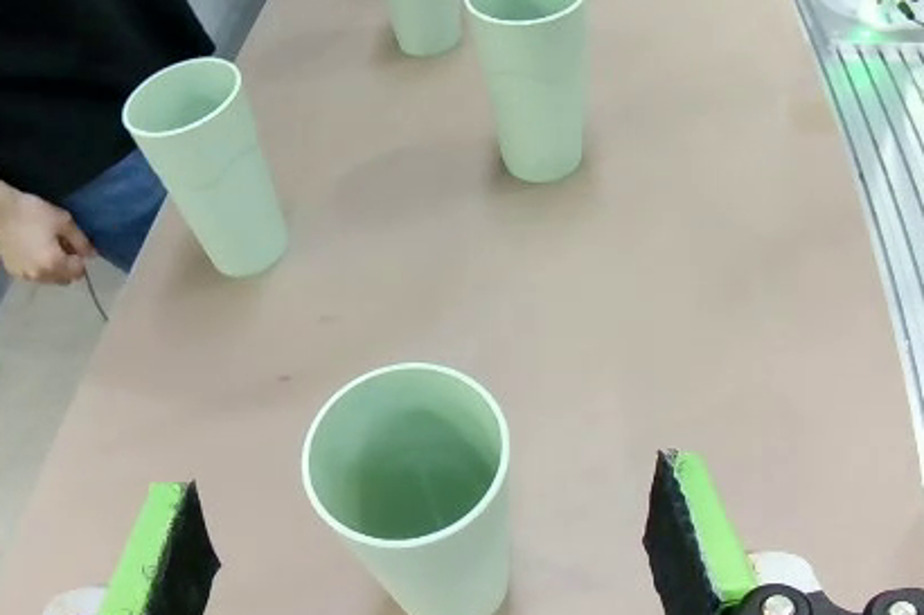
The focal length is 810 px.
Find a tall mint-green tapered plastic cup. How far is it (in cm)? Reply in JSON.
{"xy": [212, 140], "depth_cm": 54.0}
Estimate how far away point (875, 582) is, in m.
0.387
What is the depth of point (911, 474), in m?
0.423
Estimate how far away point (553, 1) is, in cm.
59.2
